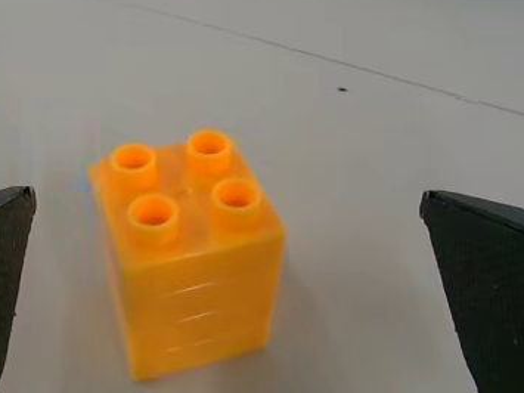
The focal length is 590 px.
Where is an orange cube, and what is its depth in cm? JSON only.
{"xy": [191, 251], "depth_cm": 10.9}
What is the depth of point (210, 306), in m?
0.119
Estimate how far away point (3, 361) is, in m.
0.081
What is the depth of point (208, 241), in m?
0.111
